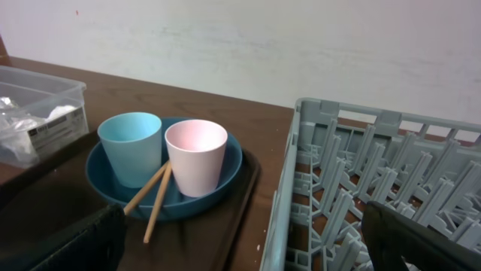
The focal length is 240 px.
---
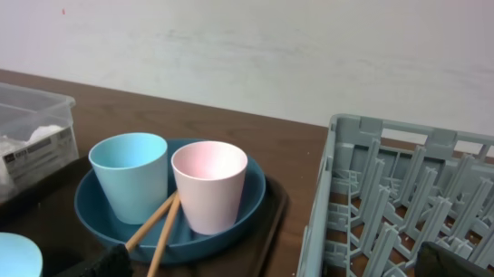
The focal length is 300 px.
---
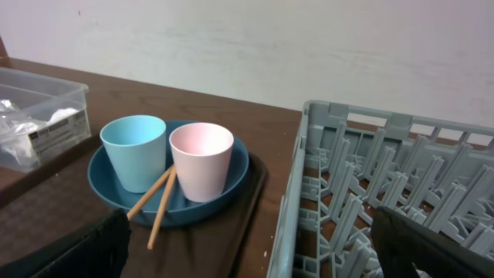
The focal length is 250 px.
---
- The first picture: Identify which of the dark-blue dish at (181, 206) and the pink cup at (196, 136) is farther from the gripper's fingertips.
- the pink cup
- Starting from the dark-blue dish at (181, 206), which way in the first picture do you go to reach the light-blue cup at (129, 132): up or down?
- up
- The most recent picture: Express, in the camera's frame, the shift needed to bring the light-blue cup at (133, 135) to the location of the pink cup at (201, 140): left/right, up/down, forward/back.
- right: 0.092 m / down: 0.006 m / back: 0.005 m
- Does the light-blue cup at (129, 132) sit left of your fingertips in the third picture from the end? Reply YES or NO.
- YES
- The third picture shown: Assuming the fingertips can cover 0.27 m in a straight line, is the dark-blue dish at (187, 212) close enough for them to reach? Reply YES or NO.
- YES
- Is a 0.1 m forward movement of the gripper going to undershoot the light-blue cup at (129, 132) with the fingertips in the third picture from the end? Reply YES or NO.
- YES
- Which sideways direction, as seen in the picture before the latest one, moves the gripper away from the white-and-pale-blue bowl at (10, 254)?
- right
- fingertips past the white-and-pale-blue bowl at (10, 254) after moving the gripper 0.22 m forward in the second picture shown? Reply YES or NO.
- YES
